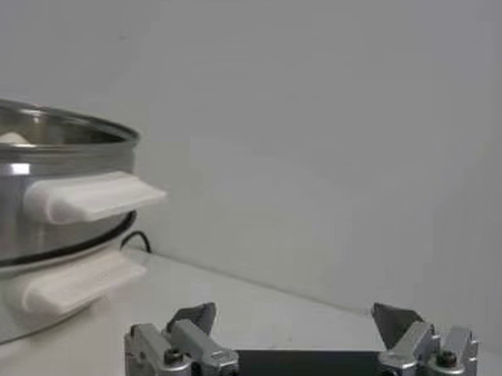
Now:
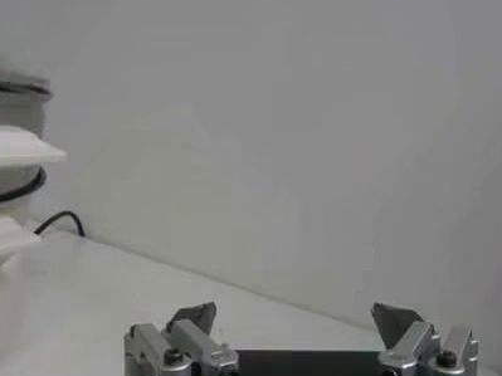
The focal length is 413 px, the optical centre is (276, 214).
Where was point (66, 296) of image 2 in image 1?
[147, 312]
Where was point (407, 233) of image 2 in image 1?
[464, 238]
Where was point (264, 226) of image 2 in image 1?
[323, 237]
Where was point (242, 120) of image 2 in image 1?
[296, 137]
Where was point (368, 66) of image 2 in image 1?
[418, 78]
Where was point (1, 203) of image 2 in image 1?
[112, 239]
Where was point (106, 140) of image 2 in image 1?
[168, 162]
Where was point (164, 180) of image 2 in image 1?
[224, 197]
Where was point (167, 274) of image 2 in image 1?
[233, 286]
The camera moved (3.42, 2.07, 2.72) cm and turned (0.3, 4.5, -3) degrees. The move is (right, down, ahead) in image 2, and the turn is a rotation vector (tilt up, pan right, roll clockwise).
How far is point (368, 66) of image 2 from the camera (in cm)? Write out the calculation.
Match in image 1: (418, 78)
Lens distortion: small
Corrected for the turn = (418, 78) rotated by (-0.3, -4.5, 3) degrees = (389, 90)
Disparity in y = 90 - 66 = 24 px
Pixels from centre = 90 - 214 = -124 px
Depth = (focal length · move down - pixels from centre · move ahead) / disparity = (413 · 2.07 - (-124) · 2.72) / 24 = (854.91 - (-337.28)) / 24 = 1192.19 / 24 = 49.7 cm
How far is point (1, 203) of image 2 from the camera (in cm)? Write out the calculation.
Match in image 1: (112, 239)
Lens distortion: small
Corrected for the turn = (112, 239) rotated by (-0.3, -4.5, 3) degrees = (72, 232)
Disparity in x = 72 - 1 = 71 px
Pixels from centre = 72 - 276 = -204 px
Depth = (focal length · move right - pixels from centre · move ahead) / disparity = (413 · 3.42 - (-204) · 2.72) / 71 = (1412.46 - (-554.88)) / 71 = 1967.34 / 71 = 27.7 cm
